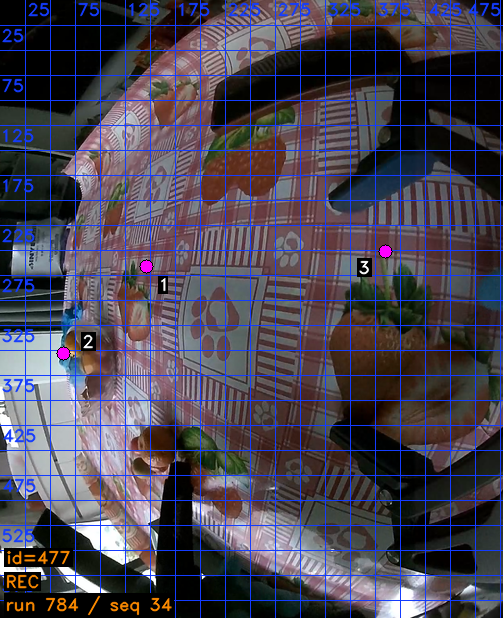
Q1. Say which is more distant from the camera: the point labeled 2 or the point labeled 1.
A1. the point labeled 2

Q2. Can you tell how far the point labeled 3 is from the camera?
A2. 3.9 inches

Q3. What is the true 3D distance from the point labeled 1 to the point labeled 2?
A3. 15.6 inches

